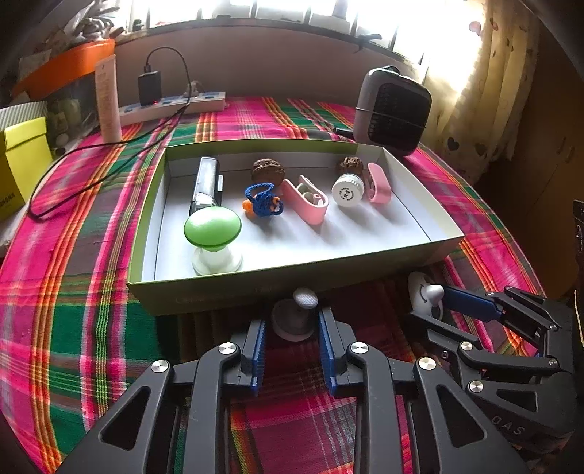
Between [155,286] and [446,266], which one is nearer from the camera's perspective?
[155,286]

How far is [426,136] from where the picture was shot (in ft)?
2.064

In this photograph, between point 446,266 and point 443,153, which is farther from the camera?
point 443,153

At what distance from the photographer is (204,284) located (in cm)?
9.8

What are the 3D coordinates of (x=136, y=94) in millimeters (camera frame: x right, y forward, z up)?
(-401, 371, 395)

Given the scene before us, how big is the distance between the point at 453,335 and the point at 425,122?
324 millimetres

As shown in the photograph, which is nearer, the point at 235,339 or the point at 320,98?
the point at 235,339

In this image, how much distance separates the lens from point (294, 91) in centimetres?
49.9

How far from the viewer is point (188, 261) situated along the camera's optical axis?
0.138 m

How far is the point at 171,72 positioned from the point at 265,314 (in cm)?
60.8

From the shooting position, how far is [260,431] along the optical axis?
8.4 cm

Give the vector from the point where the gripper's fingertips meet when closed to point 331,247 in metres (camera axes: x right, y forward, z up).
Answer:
(0.030, 0.036, 0.035)

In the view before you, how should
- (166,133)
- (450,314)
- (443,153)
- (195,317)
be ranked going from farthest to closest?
1. (443,153)
2. (166,133)
3. (450,314)
4. (195,317)

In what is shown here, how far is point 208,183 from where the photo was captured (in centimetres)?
15.2

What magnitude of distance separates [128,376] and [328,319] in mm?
116

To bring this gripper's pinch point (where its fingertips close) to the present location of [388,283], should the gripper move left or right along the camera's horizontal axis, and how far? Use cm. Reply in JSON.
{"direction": "right", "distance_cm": 7.2}

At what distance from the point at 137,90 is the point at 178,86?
0.119m

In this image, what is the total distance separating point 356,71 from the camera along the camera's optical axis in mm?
480

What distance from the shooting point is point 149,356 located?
0.097 meters

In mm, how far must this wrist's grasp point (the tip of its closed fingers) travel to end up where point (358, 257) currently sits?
48

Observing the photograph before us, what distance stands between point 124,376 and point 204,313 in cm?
6.6

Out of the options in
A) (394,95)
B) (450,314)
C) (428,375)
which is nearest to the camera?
(428,375)

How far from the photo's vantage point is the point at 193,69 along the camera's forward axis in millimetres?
387

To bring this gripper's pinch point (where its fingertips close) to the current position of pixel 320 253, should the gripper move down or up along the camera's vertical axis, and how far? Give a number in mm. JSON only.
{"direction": "up", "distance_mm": 30}

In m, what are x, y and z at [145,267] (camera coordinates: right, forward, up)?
(-0.085, 0.111, -0.011)

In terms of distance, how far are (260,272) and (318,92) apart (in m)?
0.610

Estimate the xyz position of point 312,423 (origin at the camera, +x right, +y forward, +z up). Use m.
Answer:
(0.011, 0.090, -0.091)
